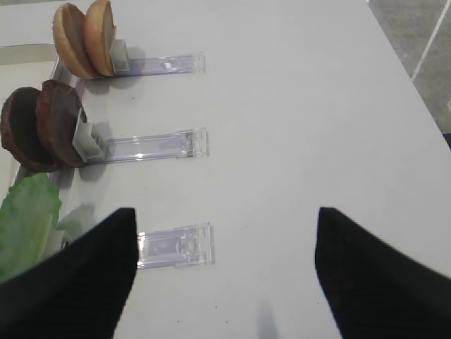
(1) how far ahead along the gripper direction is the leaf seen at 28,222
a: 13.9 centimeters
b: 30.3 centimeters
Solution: a
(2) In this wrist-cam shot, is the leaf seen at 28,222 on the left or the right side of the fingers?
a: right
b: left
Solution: b
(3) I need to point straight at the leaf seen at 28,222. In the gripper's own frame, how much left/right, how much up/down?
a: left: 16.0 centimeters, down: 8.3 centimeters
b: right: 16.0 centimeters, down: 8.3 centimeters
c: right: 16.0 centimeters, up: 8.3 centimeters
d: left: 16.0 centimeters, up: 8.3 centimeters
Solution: a
